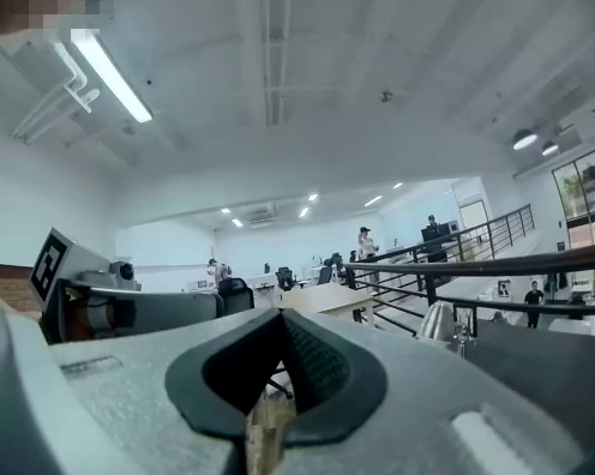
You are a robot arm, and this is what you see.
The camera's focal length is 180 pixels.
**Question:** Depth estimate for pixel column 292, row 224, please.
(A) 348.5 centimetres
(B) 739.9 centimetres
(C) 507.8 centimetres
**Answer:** (C) 507.8 centimetres

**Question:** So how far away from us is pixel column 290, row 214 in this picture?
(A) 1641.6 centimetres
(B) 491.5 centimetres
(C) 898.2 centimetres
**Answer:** (B) 491.5 centimetres

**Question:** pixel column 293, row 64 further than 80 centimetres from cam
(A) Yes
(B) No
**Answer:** (A) Yes

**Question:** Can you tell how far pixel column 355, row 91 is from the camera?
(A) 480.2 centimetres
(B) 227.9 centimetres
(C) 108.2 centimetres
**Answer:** (B) 227.9 centimetres

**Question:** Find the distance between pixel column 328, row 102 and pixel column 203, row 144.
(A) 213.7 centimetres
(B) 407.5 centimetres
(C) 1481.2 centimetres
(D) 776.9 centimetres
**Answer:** (A) 213.7 centimetres

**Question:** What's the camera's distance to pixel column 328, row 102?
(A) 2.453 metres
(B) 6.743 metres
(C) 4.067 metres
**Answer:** (A) 2.453 metres

